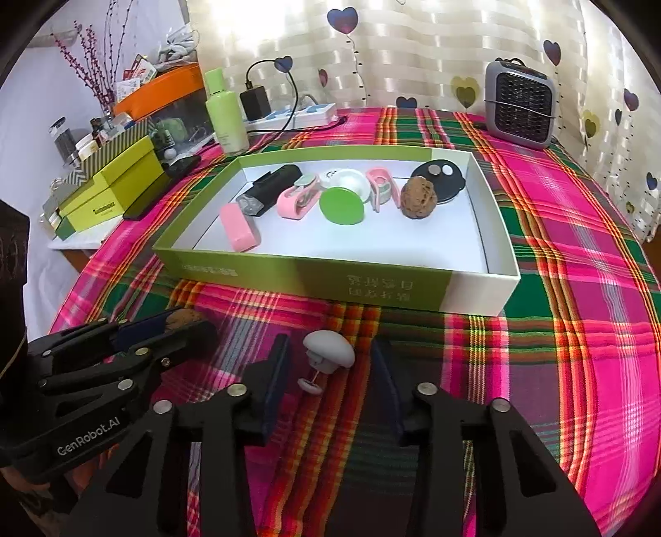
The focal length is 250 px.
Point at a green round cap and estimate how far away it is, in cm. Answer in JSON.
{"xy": [341, 205], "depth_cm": 17.7}
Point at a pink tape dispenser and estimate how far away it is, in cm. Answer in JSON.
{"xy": [297, 200], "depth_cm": 19.2}
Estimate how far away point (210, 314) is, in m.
0.158
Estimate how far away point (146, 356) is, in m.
0.089
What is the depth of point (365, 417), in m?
0.105
